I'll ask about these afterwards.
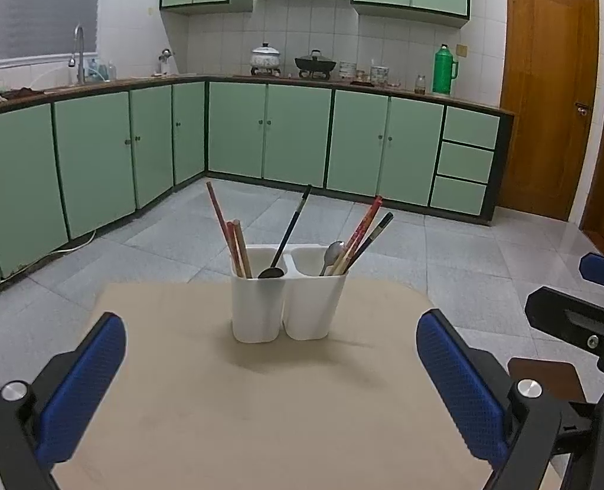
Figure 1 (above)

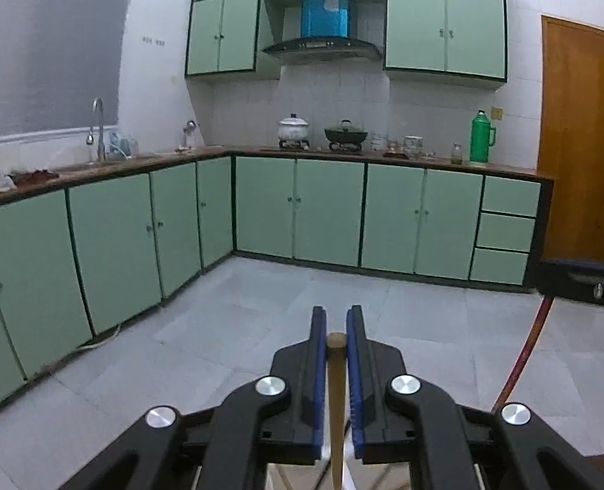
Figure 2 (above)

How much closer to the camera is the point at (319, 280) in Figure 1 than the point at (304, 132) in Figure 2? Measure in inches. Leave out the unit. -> 78.7
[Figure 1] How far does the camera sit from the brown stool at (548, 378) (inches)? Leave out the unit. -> 30.3
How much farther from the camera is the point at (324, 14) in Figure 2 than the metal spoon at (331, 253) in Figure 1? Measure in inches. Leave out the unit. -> 63.8
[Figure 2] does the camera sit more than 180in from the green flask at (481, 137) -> no
